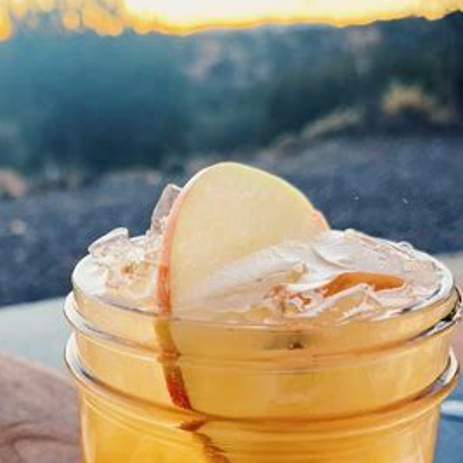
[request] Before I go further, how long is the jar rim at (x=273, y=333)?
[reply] 8.3 centimetres.
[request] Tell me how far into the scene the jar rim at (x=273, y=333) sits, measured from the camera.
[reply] 30.2 centimetres.
